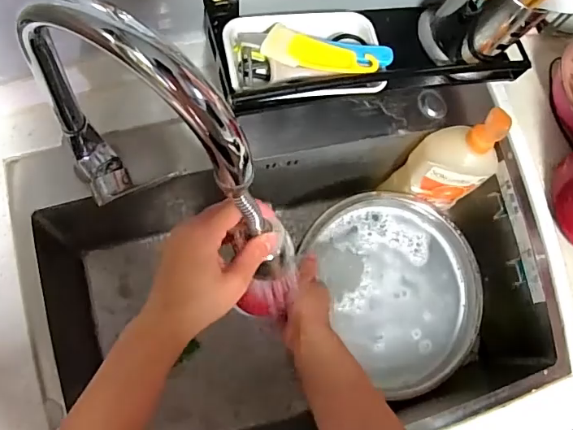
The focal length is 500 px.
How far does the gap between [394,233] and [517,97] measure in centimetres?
29.1

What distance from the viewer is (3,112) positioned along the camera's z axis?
55.2 cm

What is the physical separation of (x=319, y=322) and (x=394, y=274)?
0.889 ft

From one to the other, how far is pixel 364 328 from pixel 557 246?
1.012 ft

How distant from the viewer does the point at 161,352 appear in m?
0.347

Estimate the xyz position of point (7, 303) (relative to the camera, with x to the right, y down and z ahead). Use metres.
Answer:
(-0.316, 0.098, 0.501)

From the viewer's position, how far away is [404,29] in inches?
24.91

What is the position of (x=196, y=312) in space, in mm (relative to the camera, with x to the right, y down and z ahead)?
(-66, 71, 360)

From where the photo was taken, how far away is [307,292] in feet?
1.703

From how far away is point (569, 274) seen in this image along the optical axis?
0.634m

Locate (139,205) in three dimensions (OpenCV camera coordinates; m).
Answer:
(-0.198, -0.014, 0.658)

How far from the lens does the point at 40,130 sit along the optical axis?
57.2 centimetres

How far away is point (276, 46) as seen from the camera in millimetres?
538

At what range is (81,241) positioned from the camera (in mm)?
678

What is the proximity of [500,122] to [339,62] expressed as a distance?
0.214 metres

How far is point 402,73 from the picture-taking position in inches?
25.68
